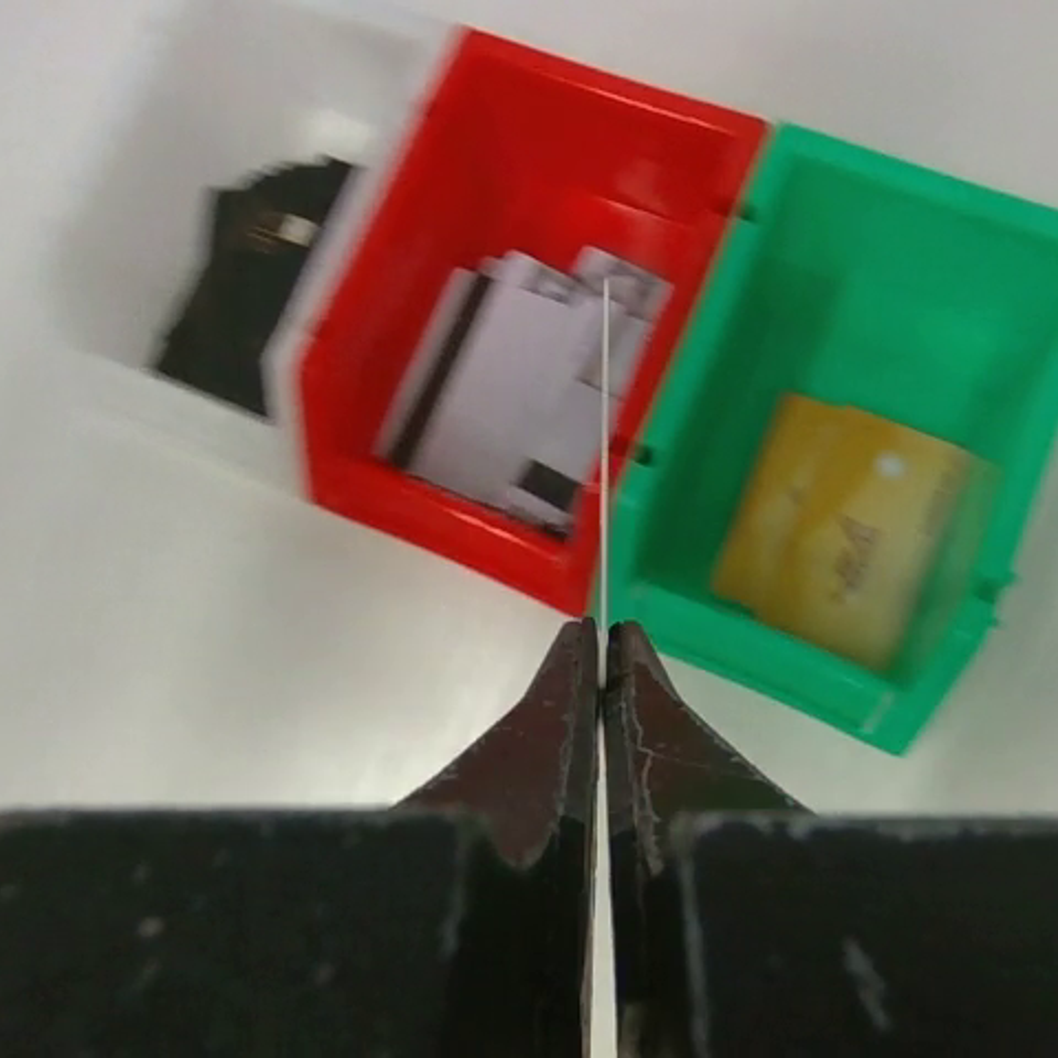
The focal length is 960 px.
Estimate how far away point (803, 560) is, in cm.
36.6
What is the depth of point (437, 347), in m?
0.386
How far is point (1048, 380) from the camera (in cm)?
29.6
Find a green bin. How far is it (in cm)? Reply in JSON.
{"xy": [907, 292], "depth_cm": 36.7}
